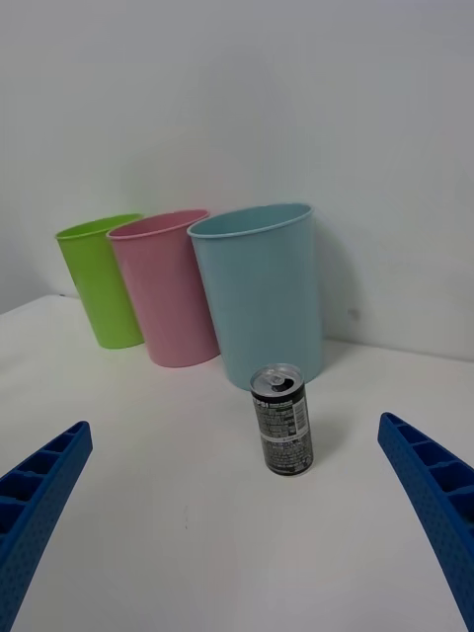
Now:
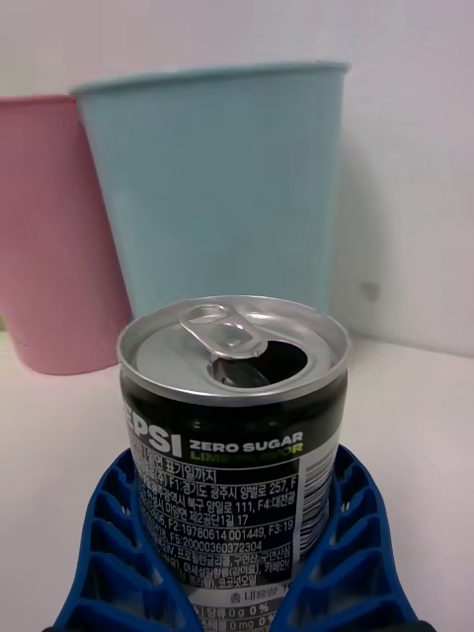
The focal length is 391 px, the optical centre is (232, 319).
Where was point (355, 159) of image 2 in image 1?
[335, 243]
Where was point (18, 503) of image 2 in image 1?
[166, 420]
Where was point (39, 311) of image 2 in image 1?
[168, 331]
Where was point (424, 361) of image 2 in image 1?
[387, 356]
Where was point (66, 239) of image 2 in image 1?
[183, 294]
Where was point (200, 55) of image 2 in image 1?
[250, 191]
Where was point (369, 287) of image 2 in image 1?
[353, 312]
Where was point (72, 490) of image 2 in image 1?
[191, 416]
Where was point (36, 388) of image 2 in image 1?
[165, 374]
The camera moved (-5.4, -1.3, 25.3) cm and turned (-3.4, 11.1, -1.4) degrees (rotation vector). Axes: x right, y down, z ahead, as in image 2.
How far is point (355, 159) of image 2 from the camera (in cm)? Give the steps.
Same point in image 1: (335, 243)
Lens distortion: small
With the camera's turn undone = (335, 243) rotated by (3.4, -11.1, 1.4) degrees = (260, 223)
Shift in x = 260 - 355 = -95 px
Pixels from centre = 260 - 232 = 28 px
Depth = (focal length * move right - pixels from centre * move ahead) / shift = (391 * (-5.4) - 28 * 25.3) / (-95) = (-2111.4 - 708.4) / (-95) = -2819.8 / (-95) = 29.7 cm
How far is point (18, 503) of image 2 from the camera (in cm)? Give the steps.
Same point in image 1: (166, 420)
Lens distortion: small
With the camera's turn undone = (166, 420) rotated by (3.4, -11.1, 1.4) degrees = (84, 398)
Shift in y = 398 - 503 = -105 px
Pixels from centre = 398 - 319 = 79 px
Depth = (focal length * move down - pixels from centre * move ahead) / shift = (391 * (-1.3) - 79 * 25.3) / (-105) = (-508.3 - 1998.7) / (-105) = -2507 / (-105) = 23.9 cm
